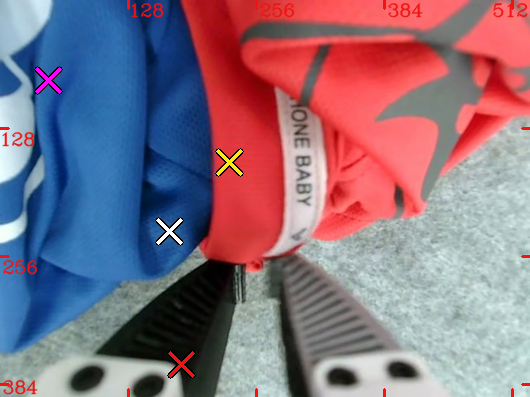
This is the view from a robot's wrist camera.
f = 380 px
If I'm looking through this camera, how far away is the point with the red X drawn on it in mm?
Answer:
80 mm
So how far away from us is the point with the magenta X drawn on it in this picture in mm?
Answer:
97 mm
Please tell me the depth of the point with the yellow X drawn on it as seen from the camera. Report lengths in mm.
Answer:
96 mm
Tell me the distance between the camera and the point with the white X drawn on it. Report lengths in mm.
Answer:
109 mm
